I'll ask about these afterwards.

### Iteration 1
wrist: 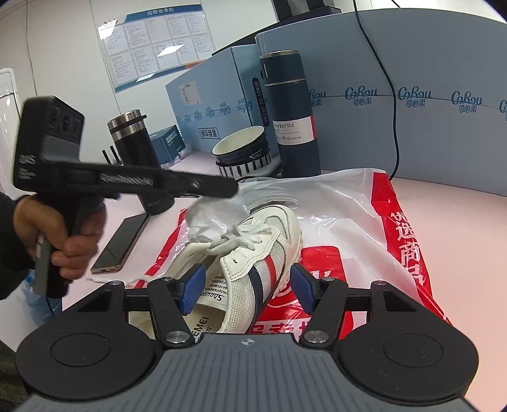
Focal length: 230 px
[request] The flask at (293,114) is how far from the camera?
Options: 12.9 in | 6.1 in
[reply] 12.9 in
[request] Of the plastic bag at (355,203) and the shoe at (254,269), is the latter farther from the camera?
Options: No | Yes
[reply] No
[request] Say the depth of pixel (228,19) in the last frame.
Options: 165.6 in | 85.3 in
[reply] 85.3 in
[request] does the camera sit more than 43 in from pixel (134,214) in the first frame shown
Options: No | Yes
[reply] No

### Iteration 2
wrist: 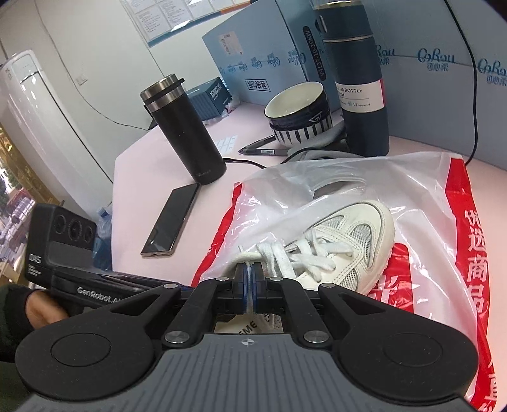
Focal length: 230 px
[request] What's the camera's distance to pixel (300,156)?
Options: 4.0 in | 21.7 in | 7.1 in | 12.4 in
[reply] 12.4 in
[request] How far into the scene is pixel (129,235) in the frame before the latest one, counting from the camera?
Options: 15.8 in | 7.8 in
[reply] 15.8 in
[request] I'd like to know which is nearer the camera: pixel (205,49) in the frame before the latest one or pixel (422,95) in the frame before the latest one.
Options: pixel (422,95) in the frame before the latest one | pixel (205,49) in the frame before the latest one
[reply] pixel (422,95) in the frame before the latest one
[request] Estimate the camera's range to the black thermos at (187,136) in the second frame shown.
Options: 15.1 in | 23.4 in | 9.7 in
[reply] 15.1 in
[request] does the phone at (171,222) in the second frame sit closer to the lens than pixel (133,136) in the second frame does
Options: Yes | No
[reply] Yes
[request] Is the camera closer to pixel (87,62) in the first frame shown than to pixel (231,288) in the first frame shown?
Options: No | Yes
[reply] No
